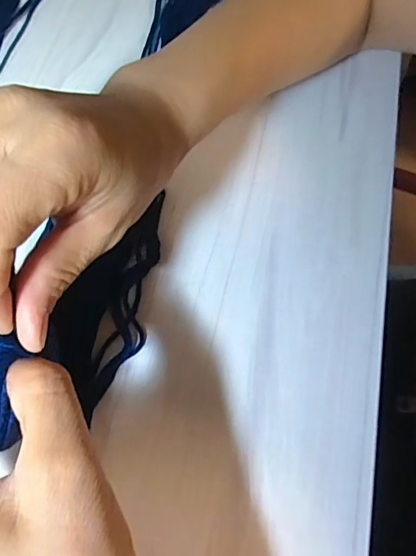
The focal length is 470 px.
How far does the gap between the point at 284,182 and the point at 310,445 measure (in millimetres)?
154

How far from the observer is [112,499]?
0.141m

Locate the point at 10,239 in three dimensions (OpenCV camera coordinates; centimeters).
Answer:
(-5.4, -1.1, 12.4)

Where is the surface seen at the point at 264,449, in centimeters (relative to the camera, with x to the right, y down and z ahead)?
(2.7, 8.3, 23.8)

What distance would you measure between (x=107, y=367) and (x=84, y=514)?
11.9 cm

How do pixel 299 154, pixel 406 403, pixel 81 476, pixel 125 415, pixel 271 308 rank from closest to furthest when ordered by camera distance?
pixel 81 476, pixel 125 415, pixel 271 308, pixel 299 154, pixel 406 403

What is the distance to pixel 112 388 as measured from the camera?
24.5 cm

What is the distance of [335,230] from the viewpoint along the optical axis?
0.289 m

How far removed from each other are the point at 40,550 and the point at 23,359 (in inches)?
2.13

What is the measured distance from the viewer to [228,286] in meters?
0.268

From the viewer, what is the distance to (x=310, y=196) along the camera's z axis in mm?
297

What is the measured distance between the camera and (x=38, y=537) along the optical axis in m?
0.127

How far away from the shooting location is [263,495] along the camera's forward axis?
0.231 meters

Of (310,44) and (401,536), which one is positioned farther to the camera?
(401,536)

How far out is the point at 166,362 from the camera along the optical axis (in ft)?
0.825

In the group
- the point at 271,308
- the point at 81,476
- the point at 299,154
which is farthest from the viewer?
the point at 299,154

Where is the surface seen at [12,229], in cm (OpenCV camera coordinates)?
(-5.4, -1.4, 12.4)

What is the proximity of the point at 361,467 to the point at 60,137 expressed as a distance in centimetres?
20.7

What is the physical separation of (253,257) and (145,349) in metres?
0.082

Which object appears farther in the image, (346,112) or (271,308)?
(346,112)

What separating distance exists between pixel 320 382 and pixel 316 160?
5.65 inches

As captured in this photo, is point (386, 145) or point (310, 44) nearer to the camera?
point (310, 44)

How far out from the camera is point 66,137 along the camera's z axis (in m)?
0.130
